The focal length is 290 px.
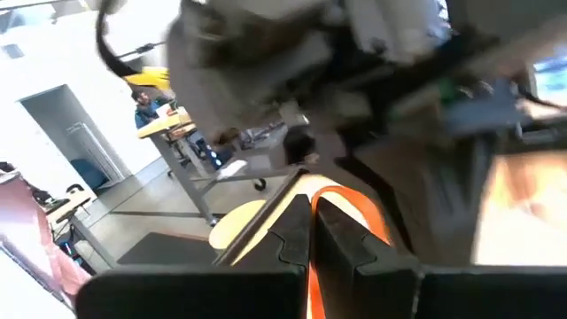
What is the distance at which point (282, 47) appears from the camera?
8.6 cm

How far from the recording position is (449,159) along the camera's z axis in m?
0.104

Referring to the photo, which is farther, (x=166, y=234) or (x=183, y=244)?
(x=166, y=234)

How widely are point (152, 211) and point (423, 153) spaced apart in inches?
149.15

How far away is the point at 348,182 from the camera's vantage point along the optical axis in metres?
0.123

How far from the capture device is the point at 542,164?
14.71 inches

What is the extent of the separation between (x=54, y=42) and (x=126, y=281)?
5.647 metres

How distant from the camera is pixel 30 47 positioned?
13.299ft

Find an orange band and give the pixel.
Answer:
(354,213)

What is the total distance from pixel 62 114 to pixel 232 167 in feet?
12.287

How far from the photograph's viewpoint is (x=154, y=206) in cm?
361.6

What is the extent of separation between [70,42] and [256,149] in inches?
151.82

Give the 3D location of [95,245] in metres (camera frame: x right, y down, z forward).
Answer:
(-1.538, 0.679, 2.300)

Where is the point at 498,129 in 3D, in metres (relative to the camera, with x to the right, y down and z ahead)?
(0.076, -0.011, 0.101)

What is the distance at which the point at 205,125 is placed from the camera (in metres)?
0.101

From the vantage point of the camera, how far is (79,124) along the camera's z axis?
453.1cm

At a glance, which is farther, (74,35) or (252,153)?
(74,35)

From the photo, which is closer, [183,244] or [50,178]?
[183,244]
